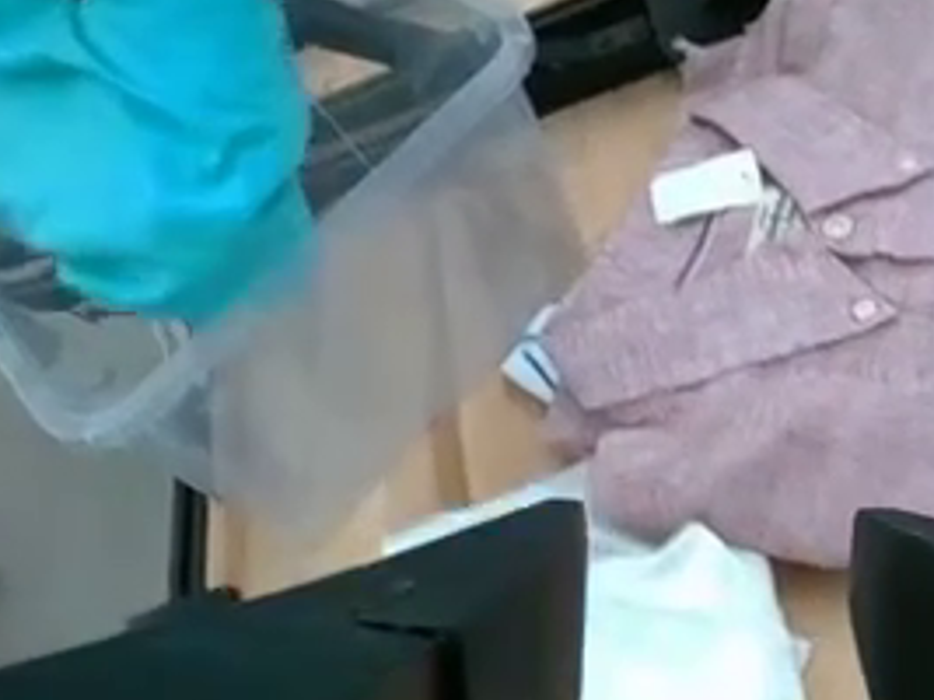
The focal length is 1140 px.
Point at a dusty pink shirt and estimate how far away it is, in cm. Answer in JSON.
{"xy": [809, 358], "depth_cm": 44.5}
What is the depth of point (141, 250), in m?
0.432
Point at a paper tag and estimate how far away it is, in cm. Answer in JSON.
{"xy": [718, 183], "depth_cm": 52.0}
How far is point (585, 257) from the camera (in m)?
0.574
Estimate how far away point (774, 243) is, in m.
0.487
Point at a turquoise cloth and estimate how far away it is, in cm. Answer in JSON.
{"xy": [110, 110], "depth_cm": 42.4}
